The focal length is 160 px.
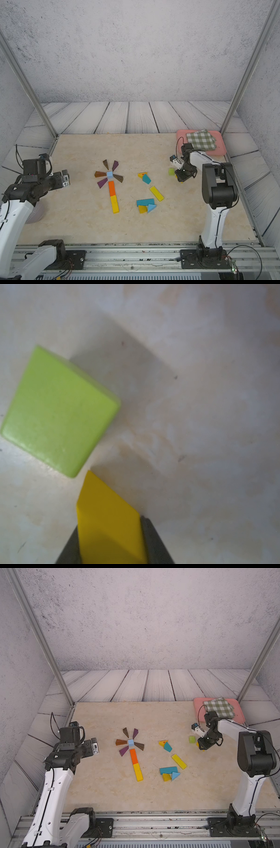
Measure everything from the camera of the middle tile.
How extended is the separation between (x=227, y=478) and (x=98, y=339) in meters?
0.09

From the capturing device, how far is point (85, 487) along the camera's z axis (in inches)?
2.87

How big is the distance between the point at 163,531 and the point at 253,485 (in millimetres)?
56

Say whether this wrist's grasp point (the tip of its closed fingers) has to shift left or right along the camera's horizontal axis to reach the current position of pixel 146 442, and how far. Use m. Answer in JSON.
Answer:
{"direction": "right", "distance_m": 0.017}

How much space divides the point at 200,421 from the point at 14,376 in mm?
94

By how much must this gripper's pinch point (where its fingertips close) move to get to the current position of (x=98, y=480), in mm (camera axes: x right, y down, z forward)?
(-9, -26, -9)

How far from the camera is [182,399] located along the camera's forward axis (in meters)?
0.08

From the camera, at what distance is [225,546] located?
0.346 ft

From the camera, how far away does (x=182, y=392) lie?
8.0 cm

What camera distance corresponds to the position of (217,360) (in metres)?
0.08

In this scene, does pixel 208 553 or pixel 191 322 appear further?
pixel 208 553

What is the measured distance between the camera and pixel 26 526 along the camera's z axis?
0.09m

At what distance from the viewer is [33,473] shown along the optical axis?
8.0cm

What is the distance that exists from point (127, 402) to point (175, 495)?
5.7cm

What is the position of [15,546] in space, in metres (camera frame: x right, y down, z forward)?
(-0.084, 0.077, 0.089)

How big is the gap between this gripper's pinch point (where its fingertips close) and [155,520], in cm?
2.3

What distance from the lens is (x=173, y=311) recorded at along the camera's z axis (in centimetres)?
7.1

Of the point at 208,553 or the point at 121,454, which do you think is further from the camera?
the point at 208,553

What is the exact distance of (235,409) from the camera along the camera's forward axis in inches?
3.35

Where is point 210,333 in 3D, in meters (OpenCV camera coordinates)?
(0.030, -0.036, 0.076)

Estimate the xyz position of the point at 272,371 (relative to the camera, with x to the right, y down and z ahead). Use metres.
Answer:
(0.059, -0.022, 0.083)

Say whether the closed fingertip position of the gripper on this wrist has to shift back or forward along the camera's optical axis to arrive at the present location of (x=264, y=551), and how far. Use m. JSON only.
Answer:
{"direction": "forward", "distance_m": 0.018}

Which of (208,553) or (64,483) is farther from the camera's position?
(208,553)

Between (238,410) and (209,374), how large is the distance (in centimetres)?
2.3
